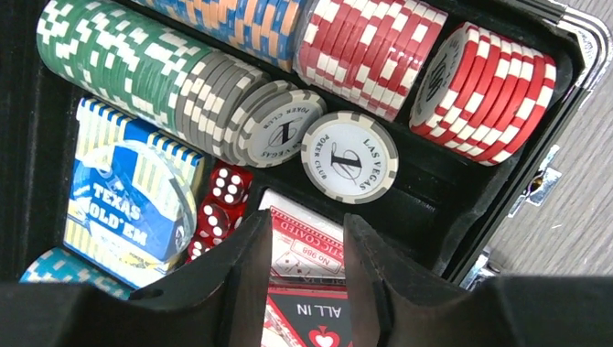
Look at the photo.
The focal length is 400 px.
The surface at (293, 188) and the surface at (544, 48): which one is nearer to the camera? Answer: The surface at (544, 48) is closer to the camera.
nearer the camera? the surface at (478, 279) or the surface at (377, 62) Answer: Closer: the surface at (377, 62)
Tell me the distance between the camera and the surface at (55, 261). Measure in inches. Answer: It's 9 in away.
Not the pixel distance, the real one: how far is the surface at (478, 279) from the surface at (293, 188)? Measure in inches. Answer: I get 3 in.
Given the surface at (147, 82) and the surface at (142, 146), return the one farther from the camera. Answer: Probably the surface at (142, 146).
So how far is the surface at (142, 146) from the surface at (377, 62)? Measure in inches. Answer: approx 5 in
